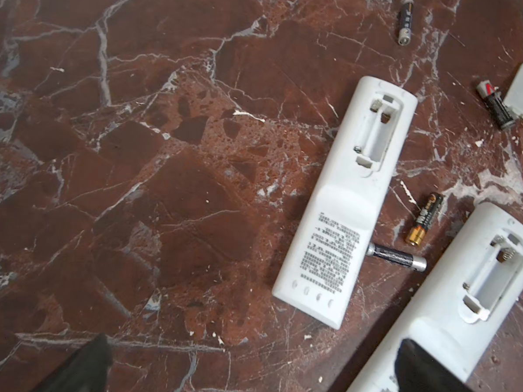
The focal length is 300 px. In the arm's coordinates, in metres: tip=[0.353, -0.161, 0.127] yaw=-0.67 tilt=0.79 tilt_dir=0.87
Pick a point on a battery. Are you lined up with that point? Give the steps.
Battery: pixel (431, 207)
Going straight down, the gripper lands at: (242, 324)
Offset right in the image ≈ 0.144 m
Offset up in the image ≈ 0.076 m
Image right, in the arm's axes = (cos(yaw), sin(yaw)) = (cos(-0.67), sin(-0.67)) = (0.784, -0.621)
Image up, in the arm's axes = (-sin(yaw), cos(yaw)) = (0.621, 0.784)
Move = offset right · image right + offset up · image up = 0.144 · (0.784, -0.621) + 0.076 · (0.621, 0.784) = (0.160, -0.030) m
New position = tip + move = (0.353, -0.161) + (0.160, -0.030) = (0.513, -0.191) m
Length of the move = √(0.160² + (-0.030)²) = 0.163 m
Lined up (within 0.02 m)? 0.163 ≥ 0.02, so no
